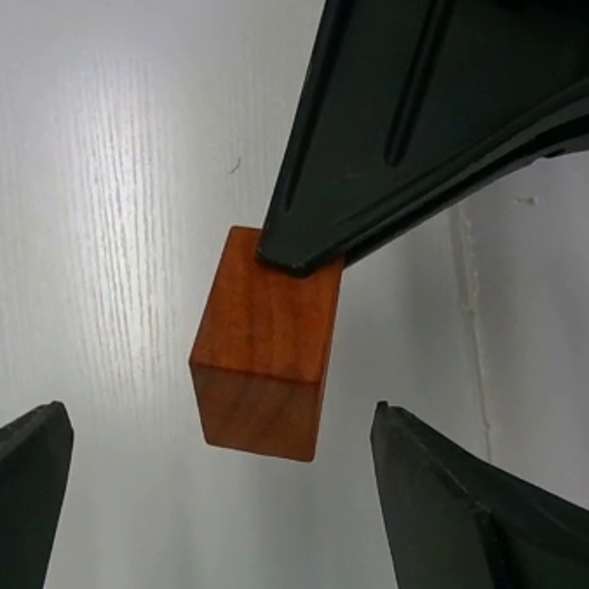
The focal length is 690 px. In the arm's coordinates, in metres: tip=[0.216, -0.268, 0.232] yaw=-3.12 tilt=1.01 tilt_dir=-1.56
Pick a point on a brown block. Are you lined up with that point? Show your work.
Brown block: pixel (267, 326)
Going straight down, the gripper lands at: (219, 426)
Error right in the image ≈ 0.010 m
Error up in the image ≈ 0.022 m
Image right, in the arm's axes = (cos(yaw), sin(yaw)) = (cos(-3.12), sin(-3.12)) = (-1.000, -0.022)
Image up, in the arm's axes = (-sin(yaw), cos(yaw)) = (0.022, -1.000)
Move = error right × image right + error up × image up = 0.010 × (-1.000, -0.022) + 0.022 × (0.022, -1.000) = (-0.010, -0.022) m
Target = tip + move = (0.216, -0.268) + (-0.010, -0.022) = (0.206, -0.290) m
Distance to move = √((-0.010)² + (-0.022)²) = 0.024 m
Lined up (within 0.02 m)? 0.024 ≥ 0.02, so no
